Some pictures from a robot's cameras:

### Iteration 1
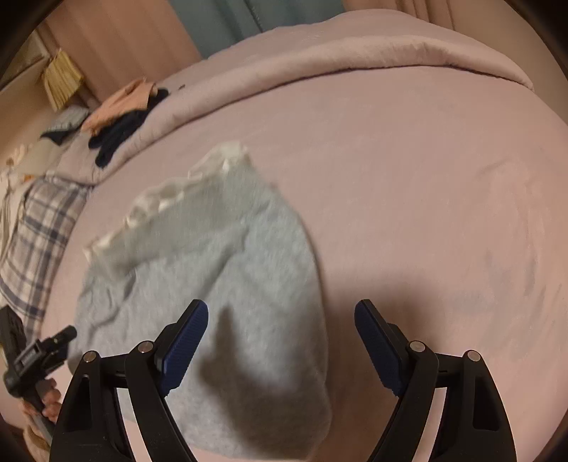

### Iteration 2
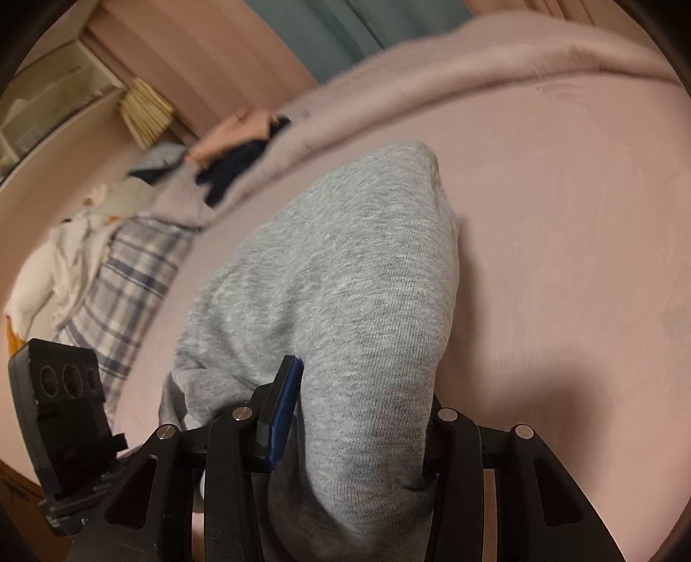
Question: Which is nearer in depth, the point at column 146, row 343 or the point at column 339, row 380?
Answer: point at column 339, row 380

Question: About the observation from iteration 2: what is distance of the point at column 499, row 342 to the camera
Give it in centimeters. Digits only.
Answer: 13.3

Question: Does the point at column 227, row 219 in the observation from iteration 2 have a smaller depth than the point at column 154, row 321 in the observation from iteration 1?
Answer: No.

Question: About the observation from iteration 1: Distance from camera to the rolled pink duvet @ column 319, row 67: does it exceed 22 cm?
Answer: Yes.

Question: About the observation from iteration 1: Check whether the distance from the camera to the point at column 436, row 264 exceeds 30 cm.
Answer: No.

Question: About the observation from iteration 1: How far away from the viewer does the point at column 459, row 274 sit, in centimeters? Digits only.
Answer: 12.2

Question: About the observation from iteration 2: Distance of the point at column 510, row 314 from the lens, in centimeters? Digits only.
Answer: 13.7

